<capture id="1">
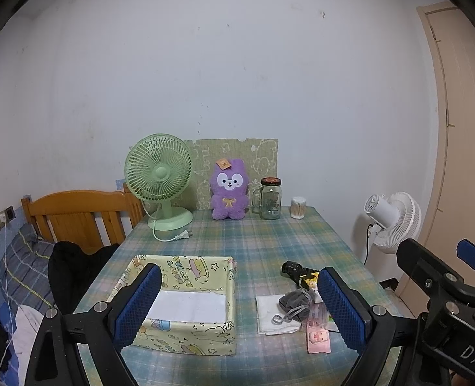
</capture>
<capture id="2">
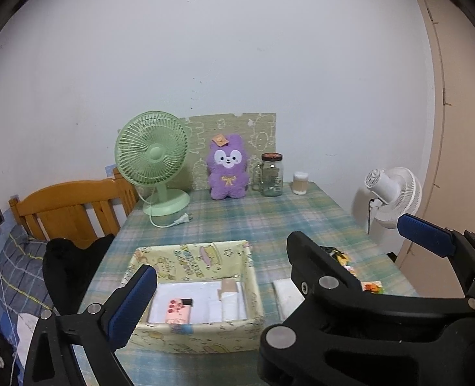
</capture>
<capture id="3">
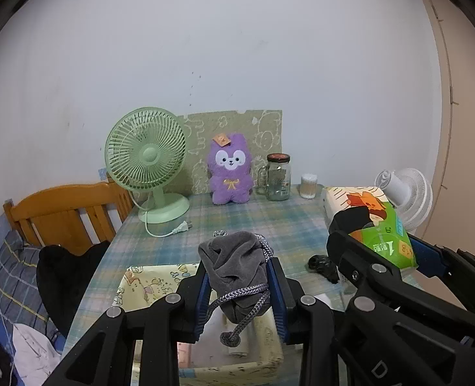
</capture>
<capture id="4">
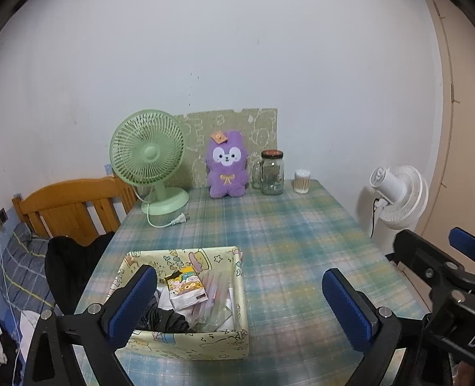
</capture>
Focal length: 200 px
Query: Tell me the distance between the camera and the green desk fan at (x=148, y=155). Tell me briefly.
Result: Maybe 18.6 inches.
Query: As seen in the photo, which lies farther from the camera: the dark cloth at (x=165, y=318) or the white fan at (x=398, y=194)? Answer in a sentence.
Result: That's the white fan.
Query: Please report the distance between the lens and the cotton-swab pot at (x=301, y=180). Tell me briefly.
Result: Close to 25.7 inches.
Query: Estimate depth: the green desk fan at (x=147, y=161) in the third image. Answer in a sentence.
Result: I'd say 17.0 inches.
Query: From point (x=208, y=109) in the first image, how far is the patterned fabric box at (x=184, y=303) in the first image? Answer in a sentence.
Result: The distance is about 25.1 inches.
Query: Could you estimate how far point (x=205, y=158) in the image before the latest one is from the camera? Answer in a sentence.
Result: That's 26.5 inches.
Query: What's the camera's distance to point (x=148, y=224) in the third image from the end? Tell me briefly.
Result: 21.9 inches from the camera.
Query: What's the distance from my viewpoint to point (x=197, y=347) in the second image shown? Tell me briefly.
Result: Roughly 8.1 inches from the viewpoint.
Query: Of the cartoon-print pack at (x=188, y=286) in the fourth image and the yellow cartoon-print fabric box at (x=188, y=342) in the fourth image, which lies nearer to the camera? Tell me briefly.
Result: The yellow cartoon-print fabric box.
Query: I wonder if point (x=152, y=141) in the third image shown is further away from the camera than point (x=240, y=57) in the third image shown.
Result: nope
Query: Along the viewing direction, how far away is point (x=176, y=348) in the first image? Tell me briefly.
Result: Close to 8.9 inches.
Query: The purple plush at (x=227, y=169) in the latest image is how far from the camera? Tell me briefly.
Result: Roughly 25.1 inches from the viewpoint.
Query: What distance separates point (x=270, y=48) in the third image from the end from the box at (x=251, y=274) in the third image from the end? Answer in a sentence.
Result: I'd say 28.6 inches.
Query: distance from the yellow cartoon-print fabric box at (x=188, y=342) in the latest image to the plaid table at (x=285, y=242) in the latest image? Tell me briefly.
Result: Looks like 13.0 inches.
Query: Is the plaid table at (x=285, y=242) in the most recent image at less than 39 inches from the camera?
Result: yep
